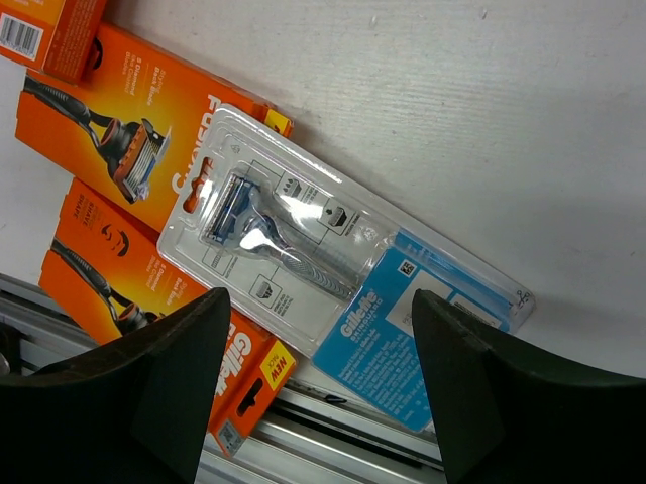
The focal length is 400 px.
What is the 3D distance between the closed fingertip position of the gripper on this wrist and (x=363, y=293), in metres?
0.054

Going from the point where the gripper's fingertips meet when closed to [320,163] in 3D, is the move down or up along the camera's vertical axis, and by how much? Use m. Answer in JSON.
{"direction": "up", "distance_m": 0.058}

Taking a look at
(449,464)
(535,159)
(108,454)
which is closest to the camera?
(108,454)

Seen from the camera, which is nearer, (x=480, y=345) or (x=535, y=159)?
(x=480, y=345)

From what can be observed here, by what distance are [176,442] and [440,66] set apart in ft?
0.630

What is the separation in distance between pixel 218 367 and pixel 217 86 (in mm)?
154

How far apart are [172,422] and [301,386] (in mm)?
182

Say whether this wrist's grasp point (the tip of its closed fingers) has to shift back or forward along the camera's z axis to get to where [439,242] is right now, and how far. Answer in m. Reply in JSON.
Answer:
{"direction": "forward", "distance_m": 0.051}

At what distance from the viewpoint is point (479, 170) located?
196mm

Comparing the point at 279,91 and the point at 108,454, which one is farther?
the point at 279,91

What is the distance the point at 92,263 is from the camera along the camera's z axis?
0.273m

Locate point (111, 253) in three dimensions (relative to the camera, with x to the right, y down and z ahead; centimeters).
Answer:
(-14.0, 0.9, 26.5)

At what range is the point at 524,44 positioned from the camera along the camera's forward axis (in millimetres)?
180

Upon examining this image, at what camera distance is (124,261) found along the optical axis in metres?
0.262

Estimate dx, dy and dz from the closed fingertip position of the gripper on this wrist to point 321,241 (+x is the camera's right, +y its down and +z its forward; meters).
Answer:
(0.003, -0.018, 0.063)

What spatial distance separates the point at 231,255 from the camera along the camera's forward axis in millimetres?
226

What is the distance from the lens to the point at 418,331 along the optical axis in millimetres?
136

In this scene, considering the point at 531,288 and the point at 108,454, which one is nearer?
the point at 108,454

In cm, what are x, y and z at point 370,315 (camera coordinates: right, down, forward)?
(2.5, 3.7, 19.8)

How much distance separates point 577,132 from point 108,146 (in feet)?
0.860

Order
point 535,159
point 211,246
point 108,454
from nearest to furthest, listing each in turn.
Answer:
point 108,454 < point 535,159 < point 211,246

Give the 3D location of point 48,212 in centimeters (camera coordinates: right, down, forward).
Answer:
(-22.1, -2.3, 31.9)

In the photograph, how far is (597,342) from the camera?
19.0 cm

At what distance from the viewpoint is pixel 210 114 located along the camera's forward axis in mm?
221

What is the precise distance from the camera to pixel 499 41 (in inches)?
7.22

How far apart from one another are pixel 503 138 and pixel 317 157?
9.7 centimetres

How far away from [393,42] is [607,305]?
0.540ft
